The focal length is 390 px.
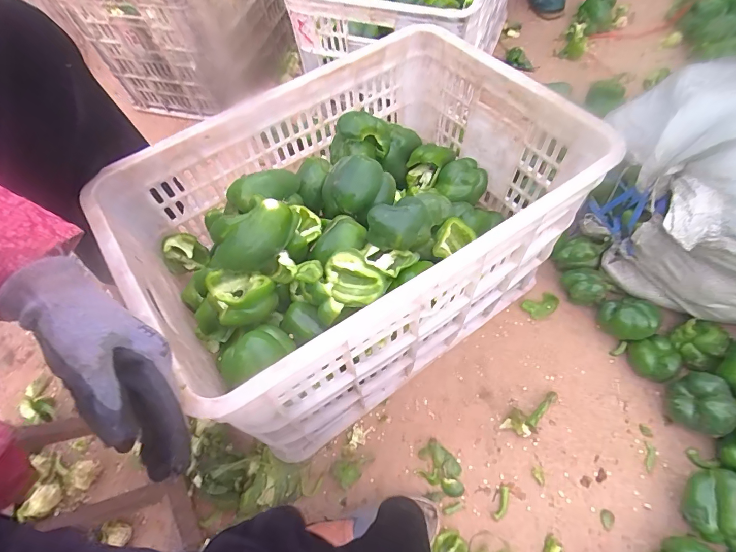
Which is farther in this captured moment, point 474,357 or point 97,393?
point 474,357

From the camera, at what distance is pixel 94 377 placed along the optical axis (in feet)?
0.806

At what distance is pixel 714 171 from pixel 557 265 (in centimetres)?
26.0

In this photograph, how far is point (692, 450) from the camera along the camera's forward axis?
53.9 cm

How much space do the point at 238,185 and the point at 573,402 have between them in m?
0.571

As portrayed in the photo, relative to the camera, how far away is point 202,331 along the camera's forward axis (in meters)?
0.480

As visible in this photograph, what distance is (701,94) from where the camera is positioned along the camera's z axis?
1.629 ft

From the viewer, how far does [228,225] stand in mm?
451

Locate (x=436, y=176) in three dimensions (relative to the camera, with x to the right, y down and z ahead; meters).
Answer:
(0.112, -0.164, 0.647)

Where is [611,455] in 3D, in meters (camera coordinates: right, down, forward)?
(0.340, 0.250, 0.550)

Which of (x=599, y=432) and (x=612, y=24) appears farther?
(x=612, y=24)

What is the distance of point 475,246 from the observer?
37.2cm

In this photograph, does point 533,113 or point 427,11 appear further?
point 427,11

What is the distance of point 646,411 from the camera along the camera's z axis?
0.569 meters

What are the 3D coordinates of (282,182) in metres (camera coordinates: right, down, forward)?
(-0.118, -0.128, 0.543)

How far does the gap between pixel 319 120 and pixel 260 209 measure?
23.8cm

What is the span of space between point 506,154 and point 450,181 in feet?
0.289

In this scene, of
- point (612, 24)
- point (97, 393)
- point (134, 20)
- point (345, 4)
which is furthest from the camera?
point (612, 24)

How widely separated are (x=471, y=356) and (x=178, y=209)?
19.50 inches

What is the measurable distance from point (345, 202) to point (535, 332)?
14.75 inches

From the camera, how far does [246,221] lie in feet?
1.456

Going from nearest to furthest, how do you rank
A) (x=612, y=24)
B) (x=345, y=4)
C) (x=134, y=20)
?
1. (x=345, y=4)
2. (x=134, y=20)
3. (x=612, y=24)

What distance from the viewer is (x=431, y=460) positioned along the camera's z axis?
55.9 cm
